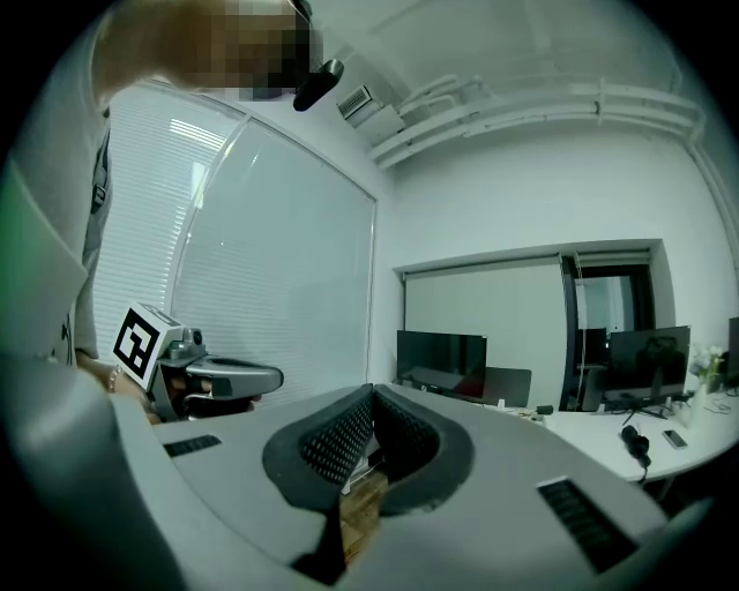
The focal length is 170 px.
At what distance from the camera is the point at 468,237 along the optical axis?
123.0 centimetres

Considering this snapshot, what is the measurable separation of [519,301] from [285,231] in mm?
1646

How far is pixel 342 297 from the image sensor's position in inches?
48.43

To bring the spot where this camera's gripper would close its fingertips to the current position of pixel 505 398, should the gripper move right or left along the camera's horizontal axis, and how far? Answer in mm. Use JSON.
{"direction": "right", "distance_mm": 851}

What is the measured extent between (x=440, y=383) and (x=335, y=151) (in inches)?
76.51

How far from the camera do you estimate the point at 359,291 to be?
136.0 cm

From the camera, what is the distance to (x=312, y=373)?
1.008 m

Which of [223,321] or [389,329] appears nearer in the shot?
[223,321]

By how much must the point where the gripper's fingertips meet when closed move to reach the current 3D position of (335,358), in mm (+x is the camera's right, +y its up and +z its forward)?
(-243, -363, 1047)

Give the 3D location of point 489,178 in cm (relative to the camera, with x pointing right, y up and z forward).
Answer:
(100.0, 102.5, 114.5)

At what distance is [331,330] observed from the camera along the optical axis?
1.147 m

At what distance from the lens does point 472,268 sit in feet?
4.335

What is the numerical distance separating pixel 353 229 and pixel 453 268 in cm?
91.0

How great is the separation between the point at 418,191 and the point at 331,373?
1855 millimetres

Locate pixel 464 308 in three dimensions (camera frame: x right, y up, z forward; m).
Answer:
(0.762, -0.086, 1.325)

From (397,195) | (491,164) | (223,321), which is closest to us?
(223,321)

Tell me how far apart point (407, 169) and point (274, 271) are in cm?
189.3

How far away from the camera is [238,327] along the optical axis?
717 mm

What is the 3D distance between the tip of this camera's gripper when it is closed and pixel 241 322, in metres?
0.885

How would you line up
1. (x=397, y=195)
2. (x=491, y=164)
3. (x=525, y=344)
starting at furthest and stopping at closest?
(x=397, y=195), (x=491, y=164), (x=525, y=344)

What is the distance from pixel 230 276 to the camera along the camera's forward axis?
696mm

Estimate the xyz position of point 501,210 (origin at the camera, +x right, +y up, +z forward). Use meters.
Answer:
(0.998, 0.675, 1.072)

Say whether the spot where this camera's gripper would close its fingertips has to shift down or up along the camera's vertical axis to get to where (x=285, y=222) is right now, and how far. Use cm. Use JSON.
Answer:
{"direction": "up", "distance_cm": 50.1}

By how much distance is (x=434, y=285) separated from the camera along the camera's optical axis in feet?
4.999

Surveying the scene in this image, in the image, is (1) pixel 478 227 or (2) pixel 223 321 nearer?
(2) pixel 223 321

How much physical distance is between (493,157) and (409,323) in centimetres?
175.9

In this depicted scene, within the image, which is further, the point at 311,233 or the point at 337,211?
the point at 337,211
